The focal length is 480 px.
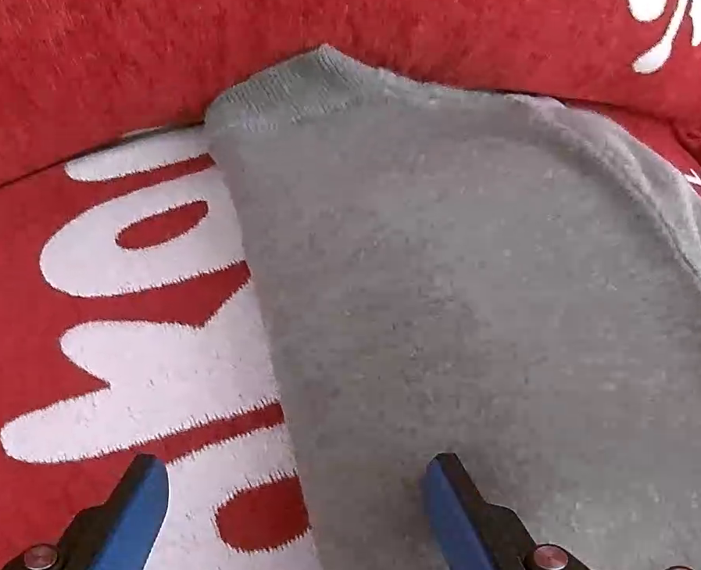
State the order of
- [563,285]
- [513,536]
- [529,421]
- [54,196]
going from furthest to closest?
1. [54,196]
2. [563,285]
3. [529,421]
4. [513,536]

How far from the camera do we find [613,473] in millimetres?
132

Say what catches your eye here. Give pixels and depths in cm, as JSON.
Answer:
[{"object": "garment", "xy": [488, 311], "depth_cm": 15.2}]

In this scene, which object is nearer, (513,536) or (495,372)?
(513,536)

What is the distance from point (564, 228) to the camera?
17.3cm

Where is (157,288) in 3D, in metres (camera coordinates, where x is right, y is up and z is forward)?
(-0.082, 0.000, 0.195)

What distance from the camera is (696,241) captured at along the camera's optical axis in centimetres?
18.4

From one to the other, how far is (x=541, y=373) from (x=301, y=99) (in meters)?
0.152

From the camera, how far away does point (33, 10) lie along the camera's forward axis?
0.433 ft

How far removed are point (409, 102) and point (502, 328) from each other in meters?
0.115

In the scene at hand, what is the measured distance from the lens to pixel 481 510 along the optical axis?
9.2 cm

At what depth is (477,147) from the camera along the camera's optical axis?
19.2 cm

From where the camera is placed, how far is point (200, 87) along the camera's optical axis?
20.3 cm

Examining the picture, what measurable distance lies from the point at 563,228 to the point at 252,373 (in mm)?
131

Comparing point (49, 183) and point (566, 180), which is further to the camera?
point (49, 183)

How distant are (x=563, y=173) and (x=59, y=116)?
222mm

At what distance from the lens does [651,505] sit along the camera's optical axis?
5.05 inches

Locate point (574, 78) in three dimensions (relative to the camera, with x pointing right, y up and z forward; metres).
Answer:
(0.140, 0.129, 0.258)
